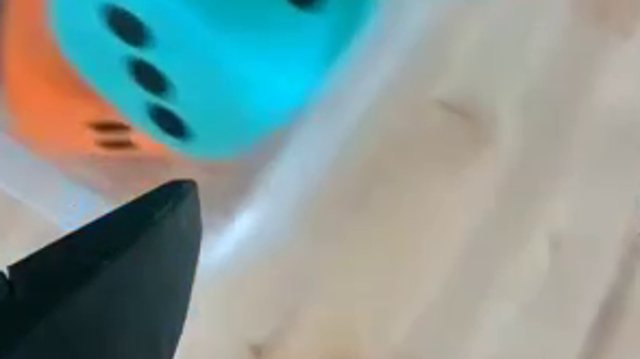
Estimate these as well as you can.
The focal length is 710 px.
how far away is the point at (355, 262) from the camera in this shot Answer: I'd say 35.4cm.
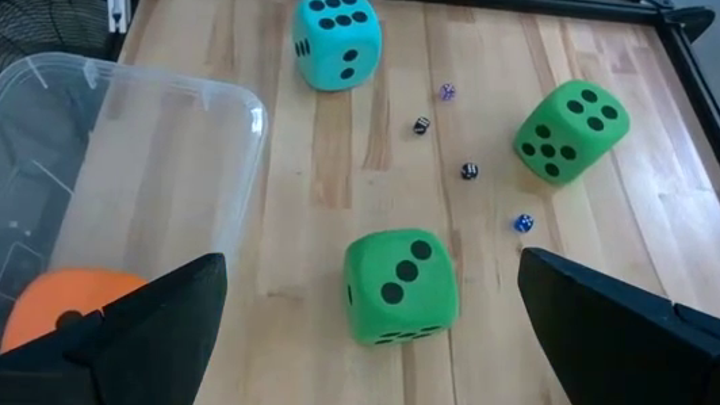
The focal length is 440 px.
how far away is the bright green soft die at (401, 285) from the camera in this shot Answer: I'd say 33.6cm.
